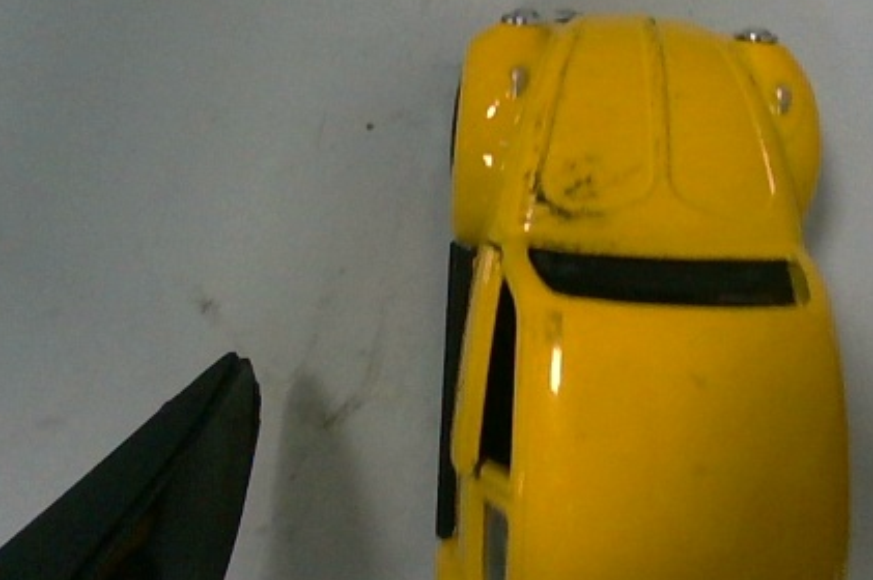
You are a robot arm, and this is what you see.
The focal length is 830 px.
camera depth of the toy near (641, 487) (inches) = 3.1
the toy near (641, 487) horizontal offset from tool tip (inches; positive means right) = 0.3
